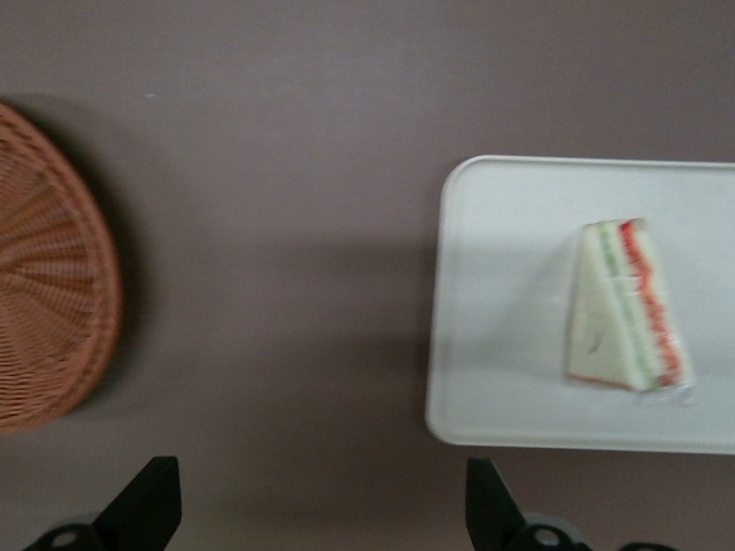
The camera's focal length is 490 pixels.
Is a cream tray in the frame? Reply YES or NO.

YES.

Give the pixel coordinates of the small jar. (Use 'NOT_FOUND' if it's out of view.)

NOT_FOUND

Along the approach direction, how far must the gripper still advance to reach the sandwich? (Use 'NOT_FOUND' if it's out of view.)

210 mm.

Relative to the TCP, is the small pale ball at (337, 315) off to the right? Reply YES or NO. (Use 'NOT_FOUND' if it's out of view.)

NOT_FOUND

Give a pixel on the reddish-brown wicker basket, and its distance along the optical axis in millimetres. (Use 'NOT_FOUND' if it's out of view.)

(20, 266), 424 mm

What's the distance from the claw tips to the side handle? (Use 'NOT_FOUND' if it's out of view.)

NOT_FOUND

